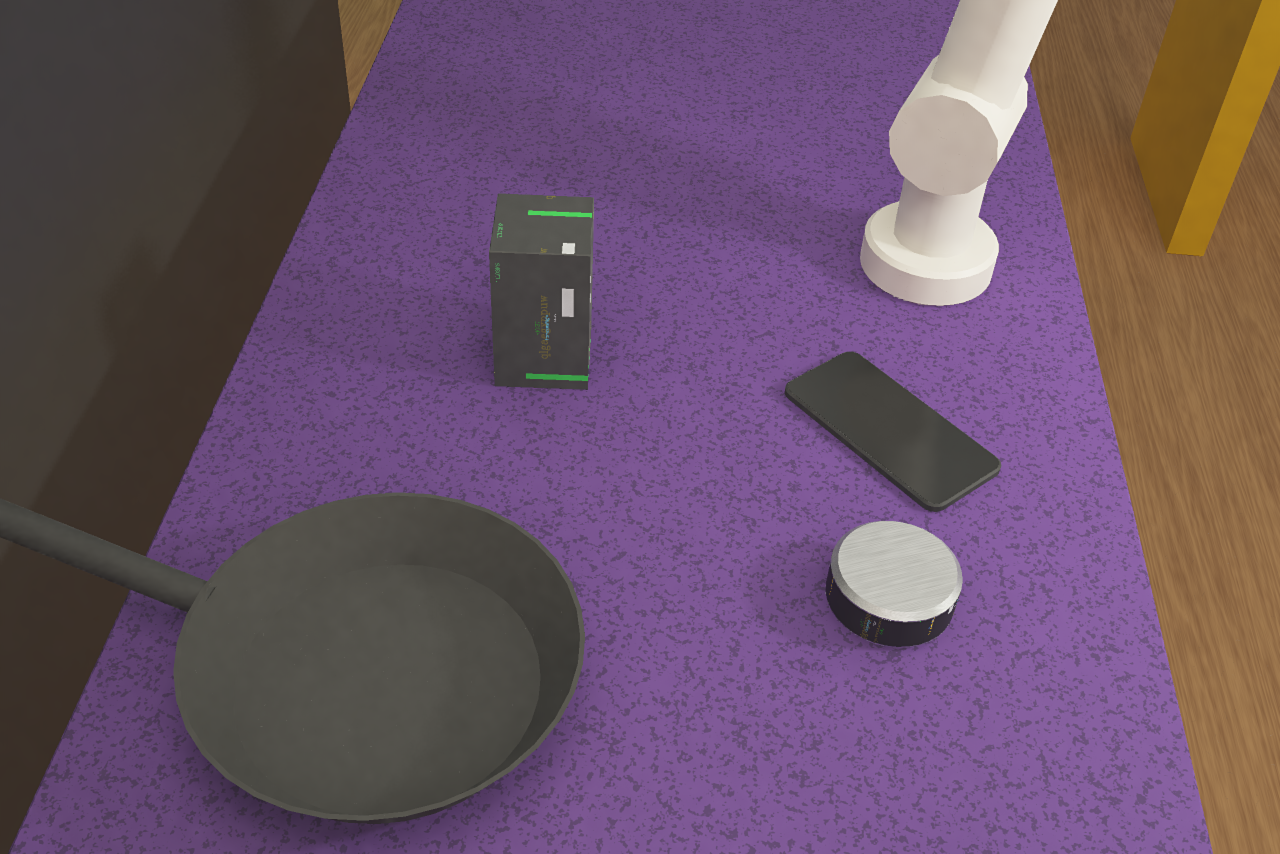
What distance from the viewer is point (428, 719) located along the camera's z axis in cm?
82.6

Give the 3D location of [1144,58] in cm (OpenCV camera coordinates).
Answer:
(122.1, -89.2, 332.9)

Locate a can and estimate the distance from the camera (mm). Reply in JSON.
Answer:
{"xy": [893, 584], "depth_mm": 877}

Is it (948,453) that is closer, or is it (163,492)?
(948,453)

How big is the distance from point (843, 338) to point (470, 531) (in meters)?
0.37

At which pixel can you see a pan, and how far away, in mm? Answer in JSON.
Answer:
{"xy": [360, 650], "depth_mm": 860}

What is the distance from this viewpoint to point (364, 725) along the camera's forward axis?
821 millimetres

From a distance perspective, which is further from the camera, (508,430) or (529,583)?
(508,430)

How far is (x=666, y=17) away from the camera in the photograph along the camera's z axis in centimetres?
148.6

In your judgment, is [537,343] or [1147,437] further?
[1147,437]

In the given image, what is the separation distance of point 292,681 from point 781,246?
57.8 centimetres

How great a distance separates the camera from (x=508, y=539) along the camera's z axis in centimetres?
88.9

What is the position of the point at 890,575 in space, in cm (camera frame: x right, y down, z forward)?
(16.1, 9.5, 88.2)

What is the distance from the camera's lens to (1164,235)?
2.77 m

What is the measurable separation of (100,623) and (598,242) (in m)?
0.53

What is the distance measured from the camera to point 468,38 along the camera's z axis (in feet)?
4.71

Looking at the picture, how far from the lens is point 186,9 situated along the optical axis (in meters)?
1.22

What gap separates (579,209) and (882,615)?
1.201ft

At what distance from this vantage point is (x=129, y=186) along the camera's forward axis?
1133mm
